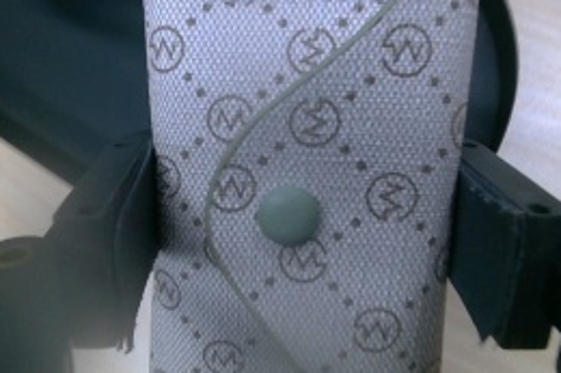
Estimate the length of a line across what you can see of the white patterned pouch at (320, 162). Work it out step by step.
Physical size: about 5.2 cm
Opposite edges: (158, 162), (458, 162)
Size in the image = 458 - 158 = 300 px
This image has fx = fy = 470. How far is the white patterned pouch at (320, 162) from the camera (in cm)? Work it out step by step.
Distance = focal length * physical size / size in the image = 470 * 5.2 / 300 = 8.1 cm
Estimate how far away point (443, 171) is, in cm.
7.8
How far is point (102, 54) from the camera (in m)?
0.23
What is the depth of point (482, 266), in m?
0.08
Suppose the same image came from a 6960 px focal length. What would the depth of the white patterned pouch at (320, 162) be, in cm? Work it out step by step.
Distance = focal length * physical size / size in the image = 6960 * 5.2 / 300 = 120.6 cm
